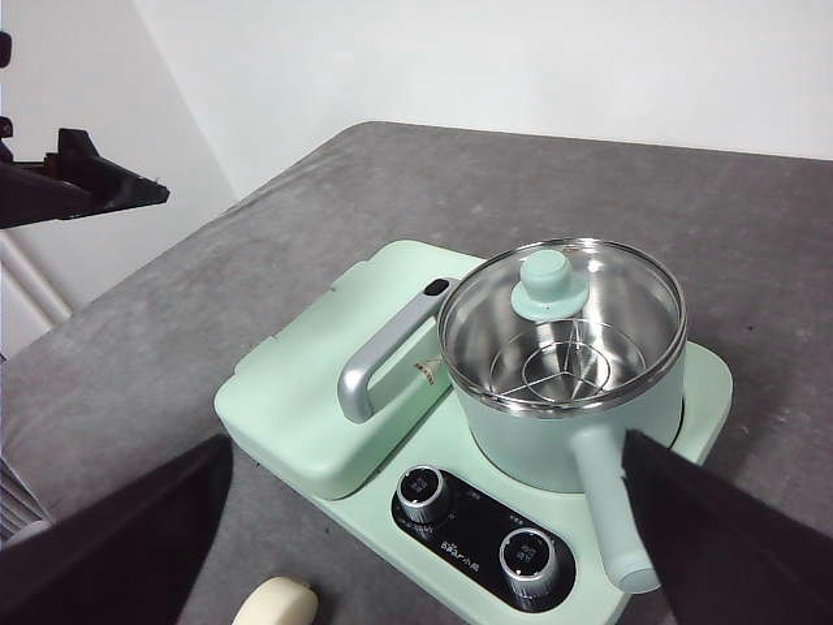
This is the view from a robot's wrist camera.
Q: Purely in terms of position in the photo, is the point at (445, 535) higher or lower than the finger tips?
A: Lower.
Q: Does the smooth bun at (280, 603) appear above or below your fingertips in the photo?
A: Below.
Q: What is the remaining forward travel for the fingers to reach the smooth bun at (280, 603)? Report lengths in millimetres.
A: ~196 millimetres.
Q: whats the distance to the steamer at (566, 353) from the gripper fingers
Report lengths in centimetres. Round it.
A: ~29 centimetres.
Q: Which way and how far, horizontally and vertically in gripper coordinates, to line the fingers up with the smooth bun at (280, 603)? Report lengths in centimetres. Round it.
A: Left 10 centimetres and down 26 centimetres.
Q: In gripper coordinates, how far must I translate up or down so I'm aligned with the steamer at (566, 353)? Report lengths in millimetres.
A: Down 99 millimetres.
